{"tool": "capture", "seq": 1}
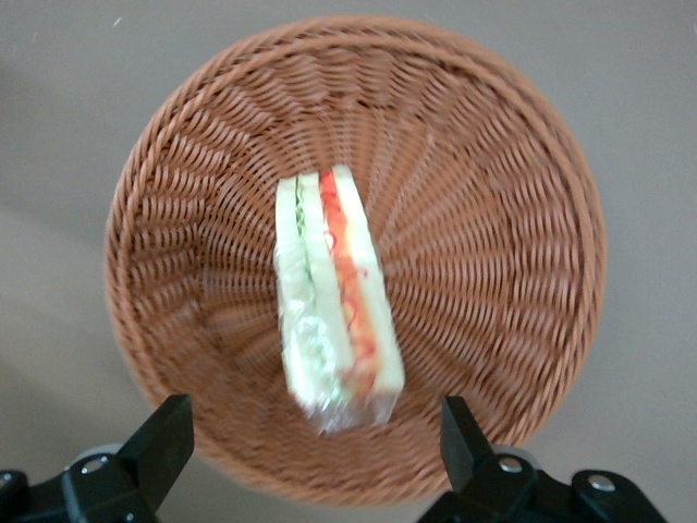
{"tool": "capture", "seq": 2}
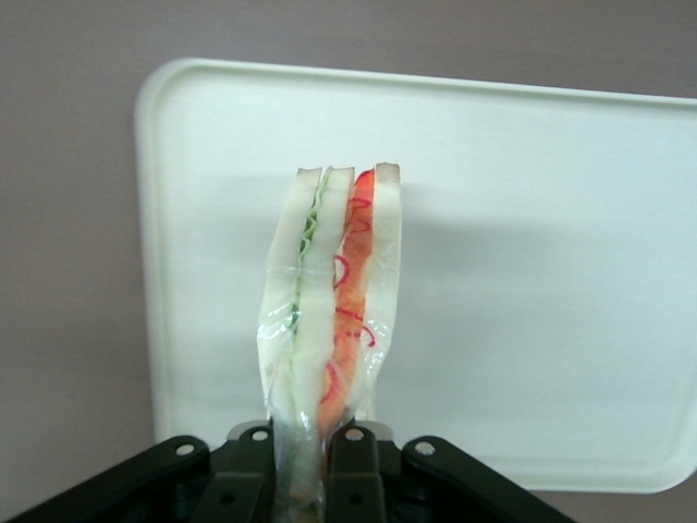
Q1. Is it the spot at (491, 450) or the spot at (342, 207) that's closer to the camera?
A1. The spot at (342, 207).

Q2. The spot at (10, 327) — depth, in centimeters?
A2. About 26.5 cm.

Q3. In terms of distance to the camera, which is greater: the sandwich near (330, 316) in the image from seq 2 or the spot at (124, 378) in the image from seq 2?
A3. The spot at (124, 378) in the image from seq 2.

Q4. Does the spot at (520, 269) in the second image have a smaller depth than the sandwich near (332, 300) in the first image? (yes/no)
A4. No.

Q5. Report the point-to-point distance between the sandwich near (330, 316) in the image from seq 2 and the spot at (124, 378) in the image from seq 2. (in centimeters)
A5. About 21.5 cm.

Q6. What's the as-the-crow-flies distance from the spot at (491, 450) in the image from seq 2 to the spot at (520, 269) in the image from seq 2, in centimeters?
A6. About 13.5 cm.

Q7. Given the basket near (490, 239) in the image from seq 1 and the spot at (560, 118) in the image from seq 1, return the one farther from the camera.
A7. The basket near (490, 239) in the image from seq 1.

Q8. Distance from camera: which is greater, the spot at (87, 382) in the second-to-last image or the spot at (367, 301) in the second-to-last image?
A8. The spot at (87, 382) in the second-to-last image.

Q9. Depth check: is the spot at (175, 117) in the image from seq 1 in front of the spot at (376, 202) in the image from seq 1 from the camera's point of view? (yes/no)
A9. Yes.

